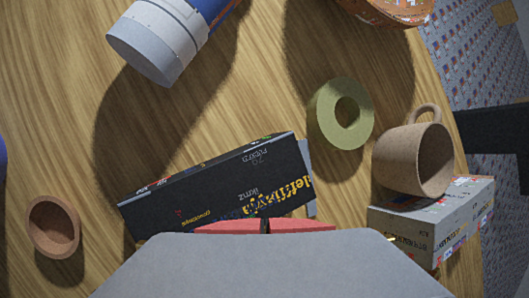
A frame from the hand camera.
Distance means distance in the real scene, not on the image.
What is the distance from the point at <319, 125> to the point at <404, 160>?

4 inches

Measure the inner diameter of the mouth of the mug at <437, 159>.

3 inches

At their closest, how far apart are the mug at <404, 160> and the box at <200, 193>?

4 inches

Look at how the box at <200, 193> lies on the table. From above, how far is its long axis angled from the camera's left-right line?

22 deg

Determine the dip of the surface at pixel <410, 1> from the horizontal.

59 deg

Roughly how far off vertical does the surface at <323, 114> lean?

90 deg

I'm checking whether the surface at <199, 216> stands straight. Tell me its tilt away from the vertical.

90 deg

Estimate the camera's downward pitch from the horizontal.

70 deg

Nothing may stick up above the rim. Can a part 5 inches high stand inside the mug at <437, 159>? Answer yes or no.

no

